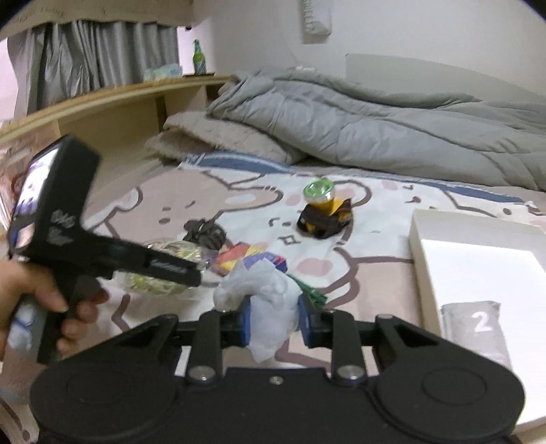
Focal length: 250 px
What's the depth to the point at [129, 174], in centimeters? -> 68.9 centimetres.
How much extra distance from the camera does the point at [245, 53] have compared with the point at [449, 55], in centimeters? -> 34.0 centimetres.
Kindly provide the distance between the point at [129, 174] and the point at [485, 252]. I need it in centimeters. -> 91.9 centimetres.
Roughly how far is the point at [245, 53] from the point at [163, 331] in the actual scene, in centimeters? -> 145.8 centimetres.
Give the depth of the point at [311, 61] relative to the camera. I need it in centimeters. -> 104.1 centimetres.
Determine whether the point at [146, 63] is positioned at a distance of less than 40 centimetres from the camera. -> No.
Range to the point at [485, 252], in centimeters? -> 30.6 centimetres.
distance camera the point at [163, 331]
I need it in centimeters. -> 7.5 centimetres.
